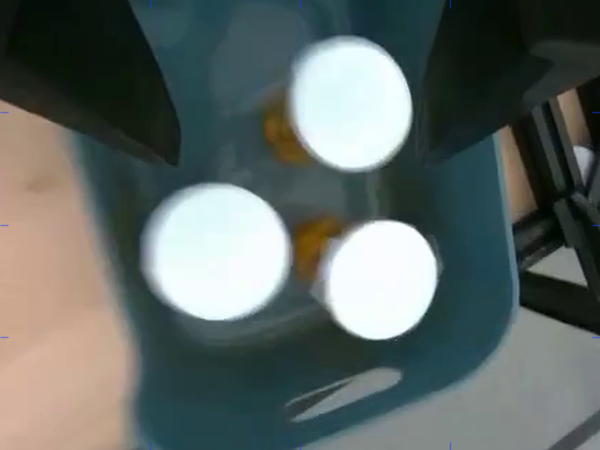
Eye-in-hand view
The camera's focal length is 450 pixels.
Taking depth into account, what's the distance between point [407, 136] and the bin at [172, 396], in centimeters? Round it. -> 14
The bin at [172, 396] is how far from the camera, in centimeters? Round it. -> 16
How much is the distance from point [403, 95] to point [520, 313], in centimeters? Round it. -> 131
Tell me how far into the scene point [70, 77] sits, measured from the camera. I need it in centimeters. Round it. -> 7
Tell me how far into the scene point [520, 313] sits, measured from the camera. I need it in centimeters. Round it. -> 127
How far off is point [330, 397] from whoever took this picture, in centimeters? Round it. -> 18
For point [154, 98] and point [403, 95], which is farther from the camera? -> point [403, 95]
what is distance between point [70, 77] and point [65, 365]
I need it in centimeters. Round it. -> 17
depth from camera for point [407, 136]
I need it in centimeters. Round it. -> 20
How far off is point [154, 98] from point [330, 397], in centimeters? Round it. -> 13
